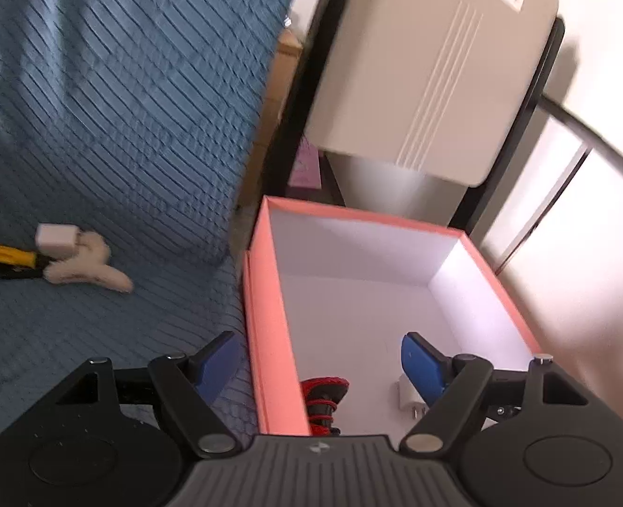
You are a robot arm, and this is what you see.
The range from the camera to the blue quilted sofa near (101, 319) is 33.5 cm.
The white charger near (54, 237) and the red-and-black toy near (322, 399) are 33.9 cm apart.
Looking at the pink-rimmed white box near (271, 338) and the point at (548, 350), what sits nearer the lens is the pink-rimmed white box near (271, 338).
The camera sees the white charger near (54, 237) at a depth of 32.7 cm.
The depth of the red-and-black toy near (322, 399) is 28.6 cm.
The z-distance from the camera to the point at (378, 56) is 33.3 cm.
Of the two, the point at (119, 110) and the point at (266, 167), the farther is the point at (266, 167).
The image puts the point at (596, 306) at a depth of 37.0 cm.
